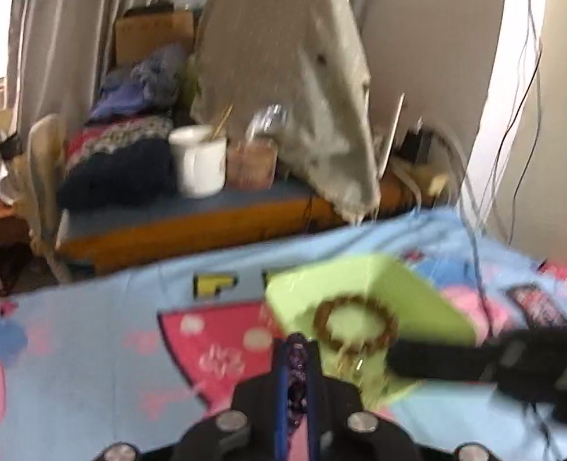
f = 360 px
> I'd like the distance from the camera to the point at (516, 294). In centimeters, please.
I'd say 43.1 centimeters.
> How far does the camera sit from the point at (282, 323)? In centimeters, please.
Roughly 30.2 centimeters from the viewpoint.
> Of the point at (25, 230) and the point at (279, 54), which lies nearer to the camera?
The closer one is the point at (279, 54).
